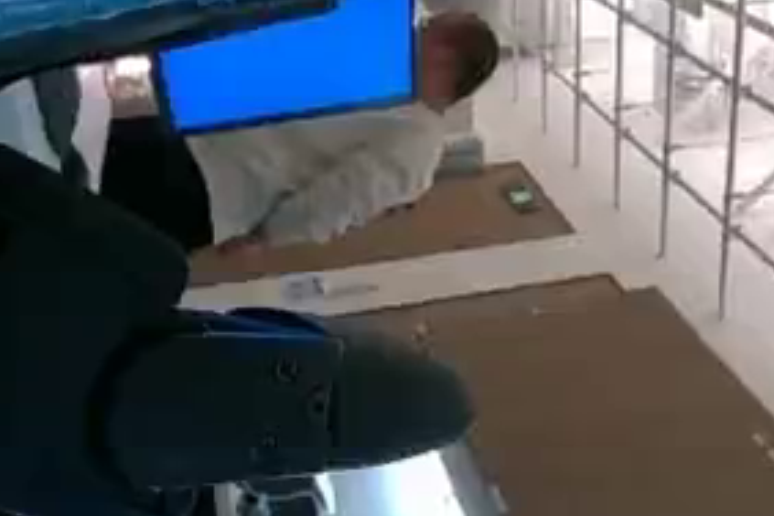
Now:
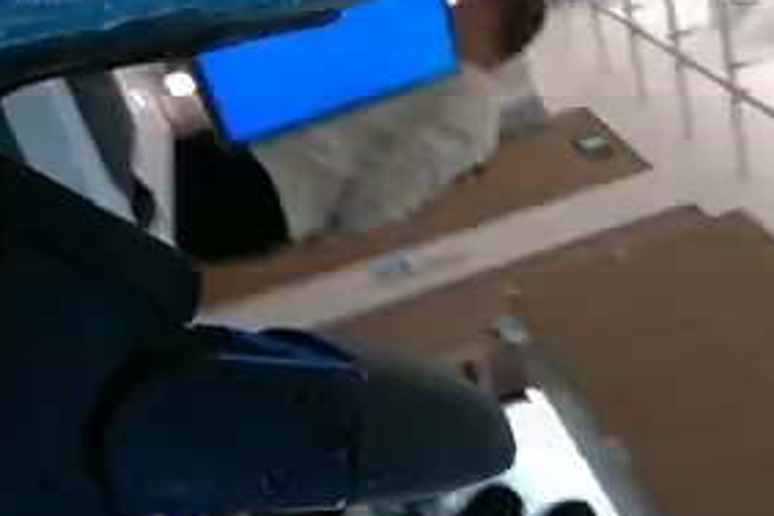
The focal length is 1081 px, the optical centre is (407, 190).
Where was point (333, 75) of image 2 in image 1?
[290, 80]
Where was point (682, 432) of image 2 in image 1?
[564, 495]
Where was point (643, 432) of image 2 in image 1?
[527, 489]
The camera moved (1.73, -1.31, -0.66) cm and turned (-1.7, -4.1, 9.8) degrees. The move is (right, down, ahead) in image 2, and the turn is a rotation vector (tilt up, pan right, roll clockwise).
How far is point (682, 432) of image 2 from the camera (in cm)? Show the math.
Match in image 1: (564, 495)
Lens distortion: small
With the camera's turn undone = (564, 495) rotated by (1.7, 4.1, -9.8) degrees = (690, 427)
Disparity in x = 690 - 682 = 8 px, too small to triangulate
Depth by eye ~ 260.1 cm
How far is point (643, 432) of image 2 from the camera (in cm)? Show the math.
Match in image 1: (527, 489)
Lens distortion: small
With the camera's turn undone = (527, 489) rotated by (1.7, 4.1, -9.8) degrees = (651, 427)
Disparity in x = 651 - 643 = 8 px, too small to triangulate
Depth by eye ~ 261.8 cm
